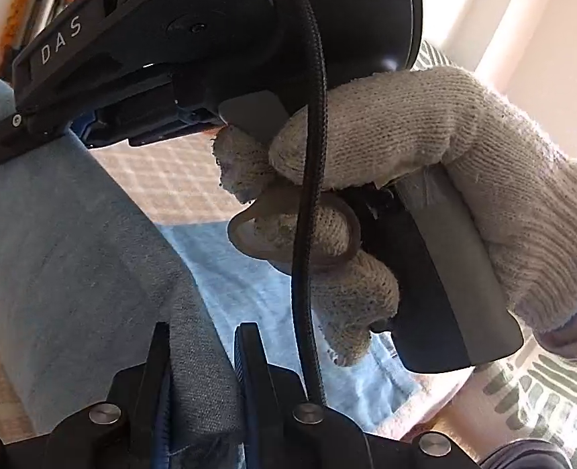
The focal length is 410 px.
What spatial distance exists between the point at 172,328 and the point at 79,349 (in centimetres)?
4.1

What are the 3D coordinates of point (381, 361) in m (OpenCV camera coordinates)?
(0.096, 0.125, 0.393)

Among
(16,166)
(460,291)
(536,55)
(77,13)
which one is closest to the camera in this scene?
(77,13)

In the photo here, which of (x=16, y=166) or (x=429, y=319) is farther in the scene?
(x=16, y=166)

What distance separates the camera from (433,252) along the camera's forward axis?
0.348 feet

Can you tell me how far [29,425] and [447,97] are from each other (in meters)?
0.25

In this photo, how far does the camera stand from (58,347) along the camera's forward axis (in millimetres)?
120

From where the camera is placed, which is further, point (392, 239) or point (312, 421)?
point (392, 239)

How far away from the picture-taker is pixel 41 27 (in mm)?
421

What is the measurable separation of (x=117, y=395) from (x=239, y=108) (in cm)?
7.5

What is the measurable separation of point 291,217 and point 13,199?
10.5 centimetres

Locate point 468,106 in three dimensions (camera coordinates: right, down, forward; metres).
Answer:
(0.042, -0.028, 0.085)

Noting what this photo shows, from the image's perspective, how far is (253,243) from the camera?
0.373 ft

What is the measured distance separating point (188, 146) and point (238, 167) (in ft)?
1.79

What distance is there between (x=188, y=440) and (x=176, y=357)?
0.073 feet

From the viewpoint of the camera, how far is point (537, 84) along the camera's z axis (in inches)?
47.37

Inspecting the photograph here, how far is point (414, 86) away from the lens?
0.279 feet

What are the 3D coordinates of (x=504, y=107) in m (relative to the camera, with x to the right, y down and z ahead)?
(0.054, -0.030, 0.087)

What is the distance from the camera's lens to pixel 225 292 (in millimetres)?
343

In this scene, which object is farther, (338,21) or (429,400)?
(429,400)

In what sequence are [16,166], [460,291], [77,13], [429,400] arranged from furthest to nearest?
[429,400], [16,166], [460,291], [77,13]

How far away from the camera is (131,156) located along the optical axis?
0.50m

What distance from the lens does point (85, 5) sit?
7.3 cm
